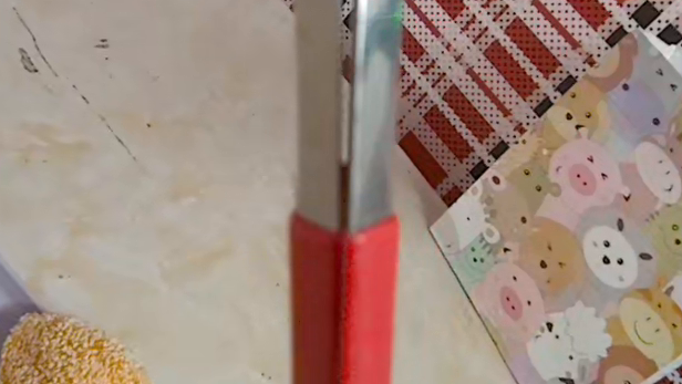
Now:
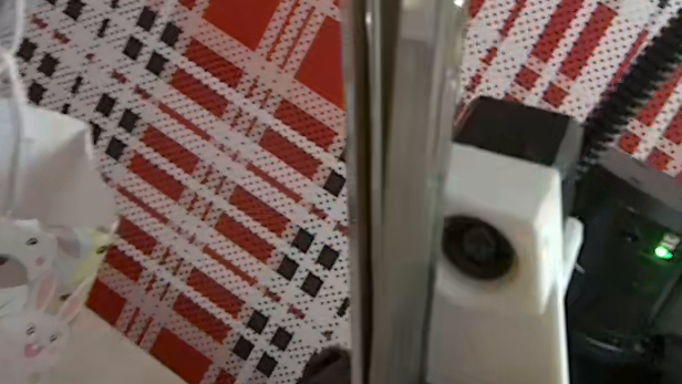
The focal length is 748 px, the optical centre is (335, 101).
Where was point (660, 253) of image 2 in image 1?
moved
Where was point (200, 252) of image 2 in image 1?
[464, 72]
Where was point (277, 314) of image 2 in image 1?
hidden
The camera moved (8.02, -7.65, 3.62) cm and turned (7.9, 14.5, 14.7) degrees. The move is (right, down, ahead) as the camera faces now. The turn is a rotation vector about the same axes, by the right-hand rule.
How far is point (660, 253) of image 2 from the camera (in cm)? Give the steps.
Match in image 1: it moved, so can't triangulate
Estimated depth ≈ 24.5 cm
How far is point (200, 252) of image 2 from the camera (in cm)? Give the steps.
Match in image 1: (464, 72)
Lens distortion: small, but non-square pixels can throw off triangulation
Estimated depth ≈ 81.0 cm
